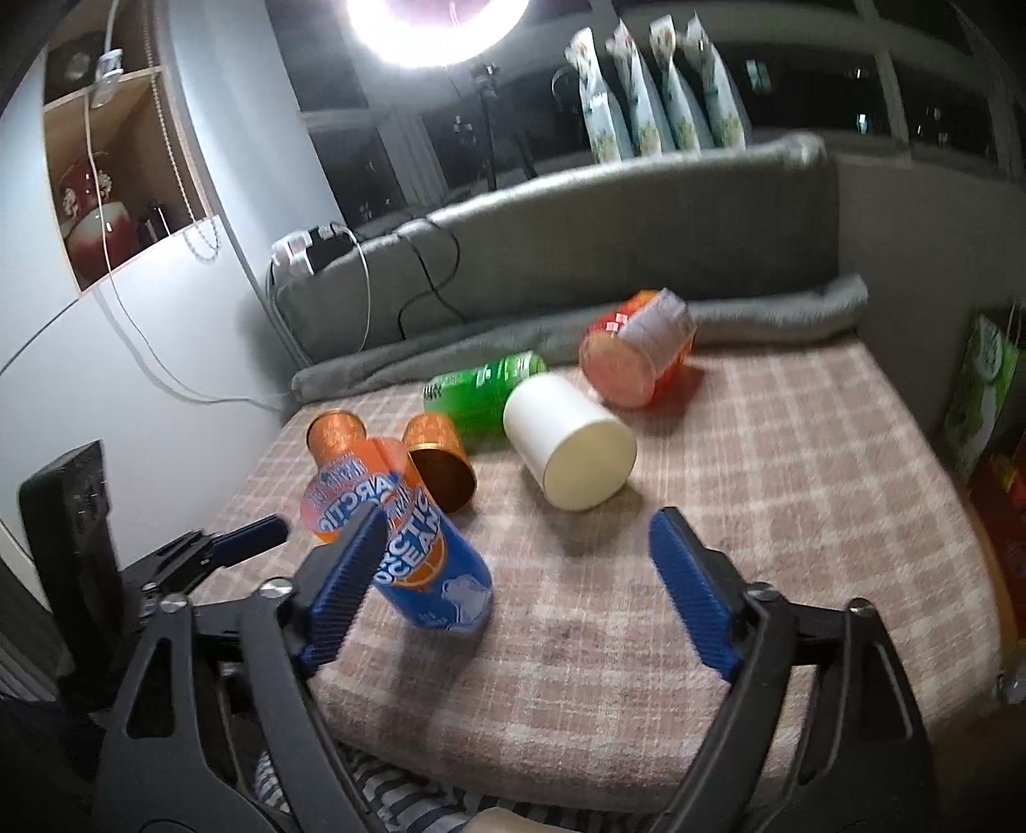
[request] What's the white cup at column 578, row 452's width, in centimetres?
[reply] 6.6
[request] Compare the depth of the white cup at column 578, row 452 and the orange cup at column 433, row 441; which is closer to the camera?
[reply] white cup
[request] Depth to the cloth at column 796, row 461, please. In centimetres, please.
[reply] 23.7
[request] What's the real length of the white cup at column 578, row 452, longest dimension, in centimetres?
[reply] 11.0
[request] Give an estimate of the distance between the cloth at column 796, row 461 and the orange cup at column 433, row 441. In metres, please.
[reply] 0.280
